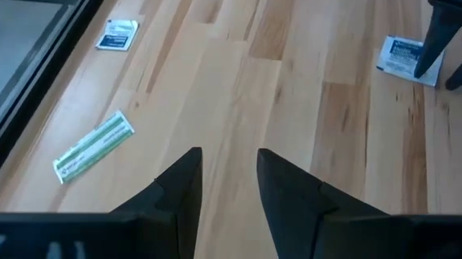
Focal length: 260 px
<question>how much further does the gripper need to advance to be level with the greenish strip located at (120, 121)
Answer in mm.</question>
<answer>Approx. 174 mm</answer>
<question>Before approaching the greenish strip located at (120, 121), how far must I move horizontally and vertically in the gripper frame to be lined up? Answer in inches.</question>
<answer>Left by 4.4 in / down by 1.9 in</answer>
